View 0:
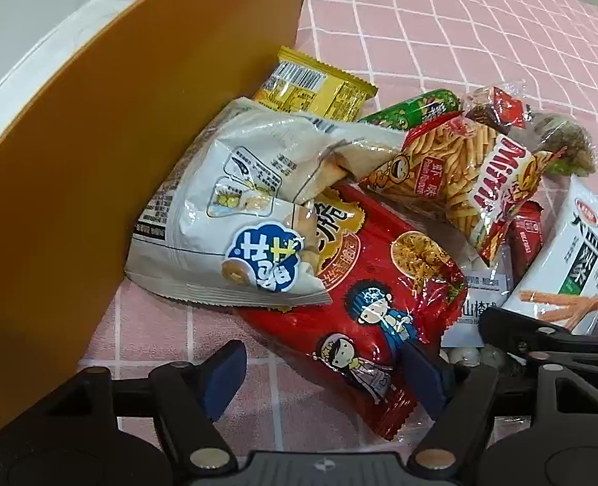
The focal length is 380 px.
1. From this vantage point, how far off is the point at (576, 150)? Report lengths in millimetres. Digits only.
224
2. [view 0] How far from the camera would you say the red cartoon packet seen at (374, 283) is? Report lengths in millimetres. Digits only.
169
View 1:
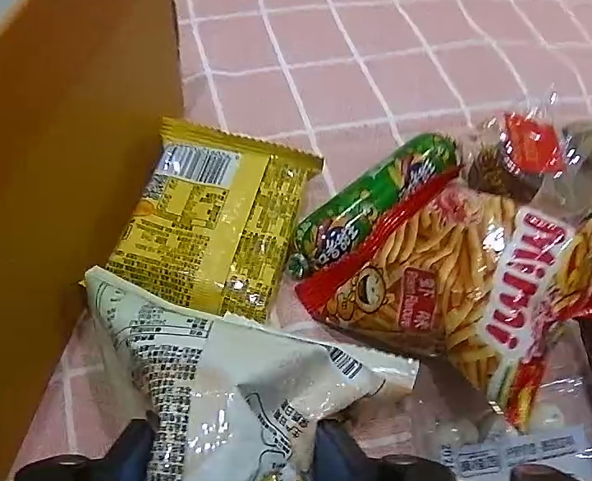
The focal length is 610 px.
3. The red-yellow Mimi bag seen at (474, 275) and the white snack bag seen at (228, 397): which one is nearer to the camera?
white snack bag
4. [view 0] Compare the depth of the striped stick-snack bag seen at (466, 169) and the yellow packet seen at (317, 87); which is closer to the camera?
striped stick-snack bag
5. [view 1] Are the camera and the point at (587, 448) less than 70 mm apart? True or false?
false
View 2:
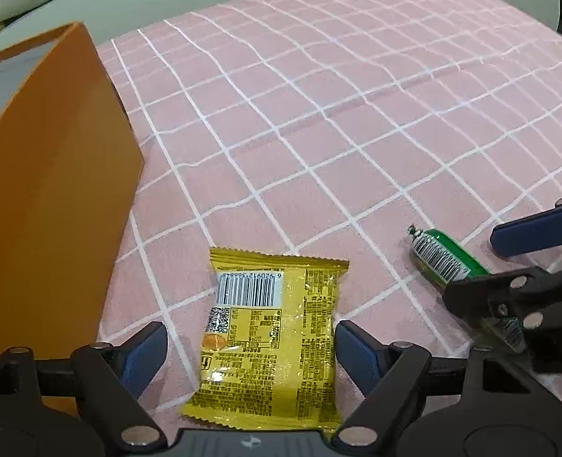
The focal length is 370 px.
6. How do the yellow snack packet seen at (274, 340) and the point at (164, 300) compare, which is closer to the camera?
yellow snack packet seen at (274, 340)
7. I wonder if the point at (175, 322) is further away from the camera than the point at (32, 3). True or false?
false
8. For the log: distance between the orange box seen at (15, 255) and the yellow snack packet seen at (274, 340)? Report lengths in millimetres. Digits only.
106
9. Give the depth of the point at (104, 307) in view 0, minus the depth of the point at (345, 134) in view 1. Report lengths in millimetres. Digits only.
-86
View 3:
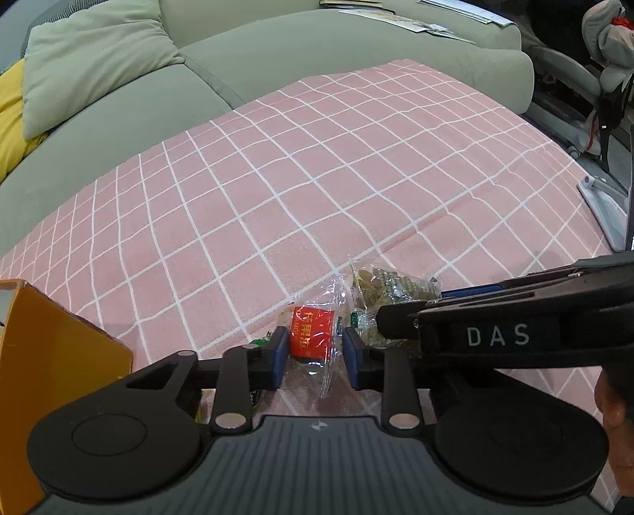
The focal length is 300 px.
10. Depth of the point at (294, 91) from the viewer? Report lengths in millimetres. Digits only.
373
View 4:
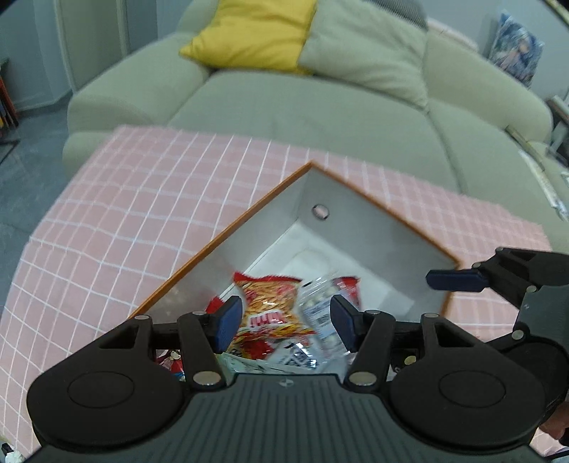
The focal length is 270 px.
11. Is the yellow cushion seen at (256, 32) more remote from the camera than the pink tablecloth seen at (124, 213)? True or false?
true
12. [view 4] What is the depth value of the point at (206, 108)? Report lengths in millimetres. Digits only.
553
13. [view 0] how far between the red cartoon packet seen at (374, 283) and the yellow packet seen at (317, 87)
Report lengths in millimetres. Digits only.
129
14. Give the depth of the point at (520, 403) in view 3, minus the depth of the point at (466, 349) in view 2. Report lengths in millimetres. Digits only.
-102
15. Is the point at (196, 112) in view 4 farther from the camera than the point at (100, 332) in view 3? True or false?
true
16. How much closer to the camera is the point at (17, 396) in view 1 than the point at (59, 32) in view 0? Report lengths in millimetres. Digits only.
64
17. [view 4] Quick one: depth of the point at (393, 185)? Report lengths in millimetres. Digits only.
465
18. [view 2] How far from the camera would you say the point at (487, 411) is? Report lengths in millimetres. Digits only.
59
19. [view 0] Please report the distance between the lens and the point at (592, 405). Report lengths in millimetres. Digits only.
63
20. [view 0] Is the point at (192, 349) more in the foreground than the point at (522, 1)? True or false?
true
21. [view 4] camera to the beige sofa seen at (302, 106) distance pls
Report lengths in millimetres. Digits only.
573
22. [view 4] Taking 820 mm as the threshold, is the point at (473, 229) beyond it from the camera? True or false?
false
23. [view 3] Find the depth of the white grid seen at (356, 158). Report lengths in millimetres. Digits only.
274
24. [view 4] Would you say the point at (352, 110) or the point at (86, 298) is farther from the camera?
point at (352, 110)
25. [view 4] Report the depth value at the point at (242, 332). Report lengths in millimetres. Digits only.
240
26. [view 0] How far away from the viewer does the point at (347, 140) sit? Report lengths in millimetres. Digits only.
162
